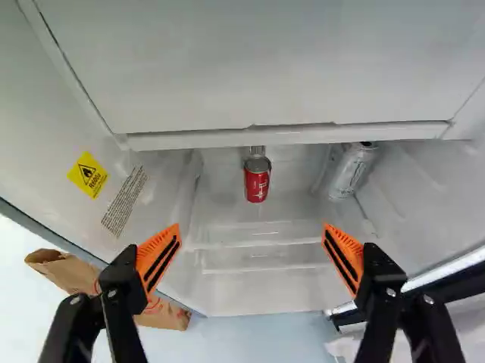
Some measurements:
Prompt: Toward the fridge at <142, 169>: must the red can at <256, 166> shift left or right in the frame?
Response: Left.

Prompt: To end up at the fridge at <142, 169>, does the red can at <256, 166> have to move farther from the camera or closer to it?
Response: Closer.

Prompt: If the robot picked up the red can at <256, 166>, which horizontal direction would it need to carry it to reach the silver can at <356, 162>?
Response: Right.

